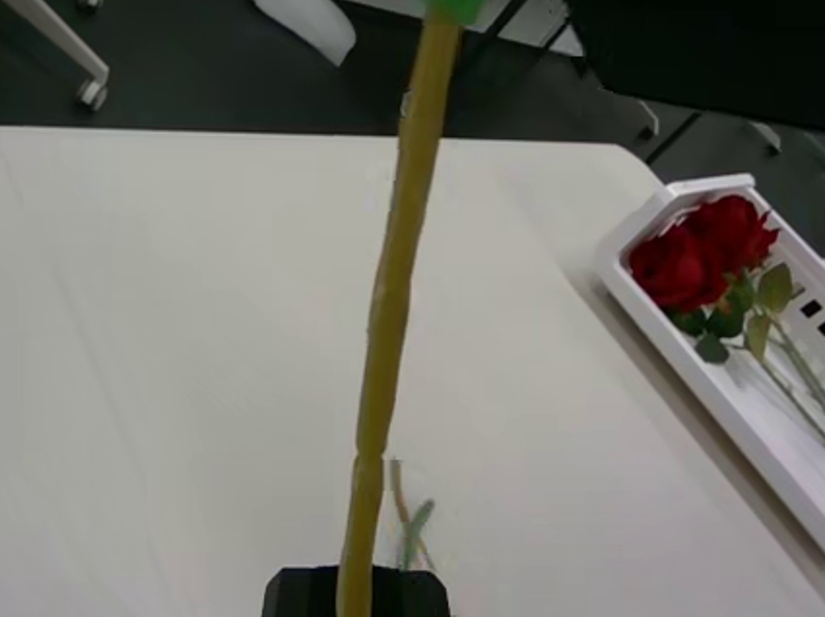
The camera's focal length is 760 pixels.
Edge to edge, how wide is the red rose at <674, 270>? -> 7.1 cm
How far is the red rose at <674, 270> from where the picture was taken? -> 70.5 cm
